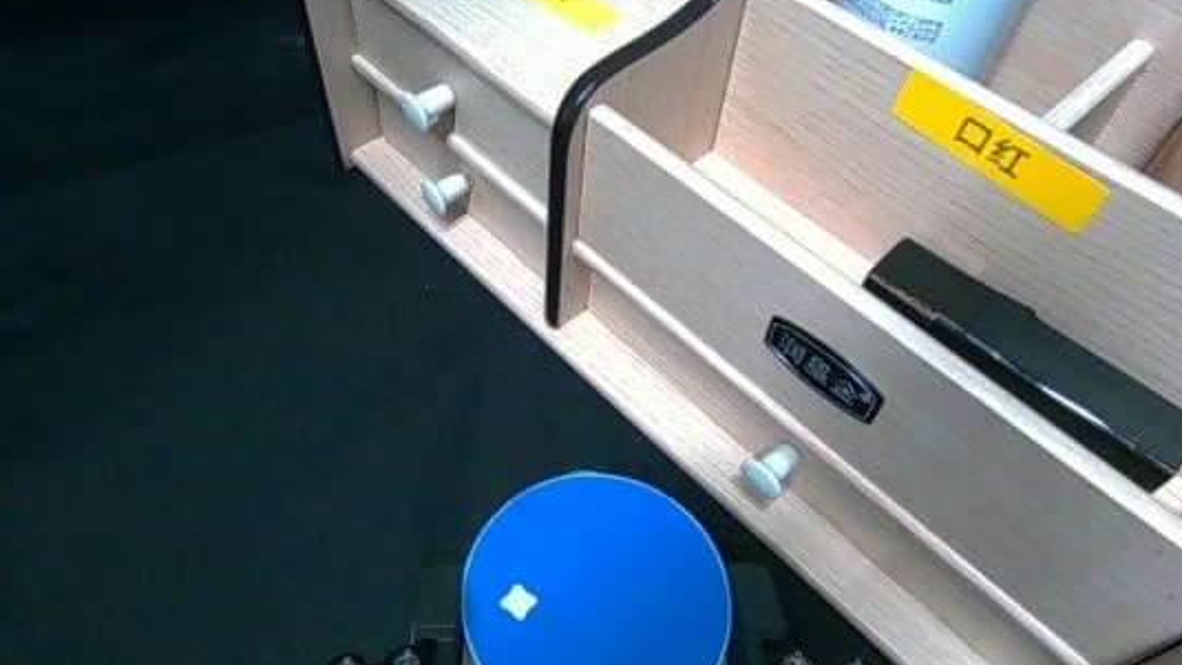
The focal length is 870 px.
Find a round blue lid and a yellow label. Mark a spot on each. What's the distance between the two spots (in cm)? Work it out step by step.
Round blue lid: at (597, 608), depth ≈ 17.2 cm
Yellow label: at (1030, 171), depth ≈ 18.9 cm
Offset across the image ≈ 13.1 cm
Depth offset = 18.9 - 17.2 = 1.7 cm
Distance = √(offset across the image² + depth offset²) = √(13.1² + 1.7²) = 13.2 cm
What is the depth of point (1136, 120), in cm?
22.4
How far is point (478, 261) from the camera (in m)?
0.29
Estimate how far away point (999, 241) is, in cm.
20.4
